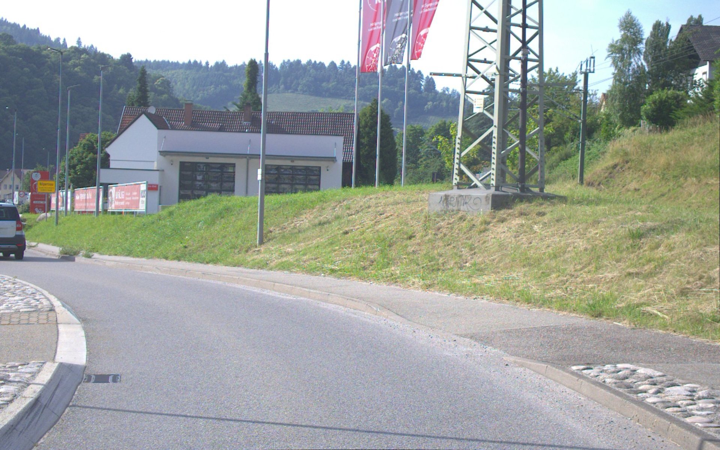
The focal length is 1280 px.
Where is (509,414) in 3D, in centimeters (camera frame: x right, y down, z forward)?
(106, 135, 898)

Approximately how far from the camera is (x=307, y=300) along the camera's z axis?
19207mm

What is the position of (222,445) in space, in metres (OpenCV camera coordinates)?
(-0.82, 1.35, 7.79)

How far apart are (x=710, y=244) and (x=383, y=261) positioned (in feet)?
27.9

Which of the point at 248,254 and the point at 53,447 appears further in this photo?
the point at 248,254

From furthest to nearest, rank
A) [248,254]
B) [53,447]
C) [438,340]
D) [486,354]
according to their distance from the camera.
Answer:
[248,254], [438,340], [486,354], [53,447]

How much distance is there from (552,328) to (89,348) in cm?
517

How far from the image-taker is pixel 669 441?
26.2 ft

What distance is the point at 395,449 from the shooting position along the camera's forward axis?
25.2ft

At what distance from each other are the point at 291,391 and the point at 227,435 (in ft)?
6.35

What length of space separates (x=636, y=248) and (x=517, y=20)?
7783 millimetres

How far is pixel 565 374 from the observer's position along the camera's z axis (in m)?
10.9

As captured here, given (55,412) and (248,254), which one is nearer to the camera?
(55,412)

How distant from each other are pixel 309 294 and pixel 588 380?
10598 millimetres

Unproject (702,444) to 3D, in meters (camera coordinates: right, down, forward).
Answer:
(2.07, 1.33, 7.70)

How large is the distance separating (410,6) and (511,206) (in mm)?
15516

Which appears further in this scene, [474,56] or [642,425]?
[474,56]

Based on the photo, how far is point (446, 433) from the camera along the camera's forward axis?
8152 millimetres

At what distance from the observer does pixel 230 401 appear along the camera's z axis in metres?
9.39

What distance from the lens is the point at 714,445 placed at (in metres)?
7.52

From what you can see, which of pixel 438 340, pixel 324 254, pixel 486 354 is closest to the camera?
pixel 486 354

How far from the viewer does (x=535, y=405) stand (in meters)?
9.39

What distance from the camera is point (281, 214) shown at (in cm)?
3216
